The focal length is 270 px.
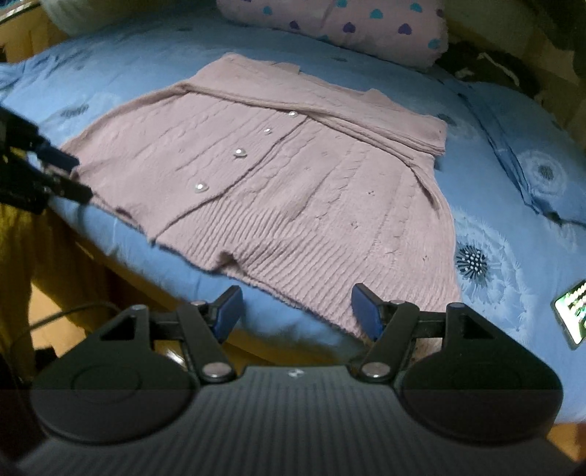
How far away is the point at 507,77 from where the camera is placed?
0.772 meters

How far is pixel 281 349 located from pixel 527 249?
1.064 ft

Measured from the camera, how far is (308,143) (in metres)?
0.308

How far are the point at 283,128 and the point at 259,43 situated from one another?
0.527m

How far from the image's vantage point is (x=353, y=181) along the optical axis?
0.873 feet

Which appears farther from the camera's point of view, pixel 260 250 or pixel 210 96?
pixel 210 96

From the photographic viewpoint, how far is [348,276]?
0.592 feet

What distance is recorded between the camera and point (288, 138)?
30.5 cm

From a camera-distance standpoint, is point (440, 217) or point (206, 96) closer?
point (440, 217)

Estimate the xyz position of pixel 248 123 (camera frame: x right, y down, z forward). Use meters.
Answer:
(-0.061, -0.129, 0.319)

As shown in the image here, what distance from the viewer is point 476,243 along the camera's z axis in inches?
9.64

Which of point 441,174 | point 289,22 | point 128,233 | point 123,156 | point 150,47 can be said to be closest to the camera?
point 128,233

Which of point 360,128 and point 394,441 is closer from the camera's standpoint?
point 394,441

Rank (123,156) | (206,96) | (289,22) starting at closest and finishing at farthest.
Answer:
(123,156) → (206,96) → (289,22)

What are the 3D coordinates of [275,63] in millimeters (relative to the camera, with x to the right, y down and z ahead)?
(-45, -333, 479)

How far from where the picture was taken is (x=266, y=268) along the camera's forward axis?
0.584ft

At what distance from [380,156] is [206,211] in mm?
219

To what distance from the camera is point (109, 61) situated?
492 mm

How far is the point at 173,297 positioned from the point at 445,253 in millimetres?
218

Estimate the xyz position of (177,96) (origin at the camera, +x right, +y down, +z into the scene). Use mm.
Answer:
(-185, -202, 356)

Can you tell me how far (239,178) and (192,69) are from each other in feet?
1.266

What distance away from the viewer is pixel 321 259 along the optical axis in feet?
0.621

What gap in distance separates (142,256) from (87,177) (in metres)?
0.120
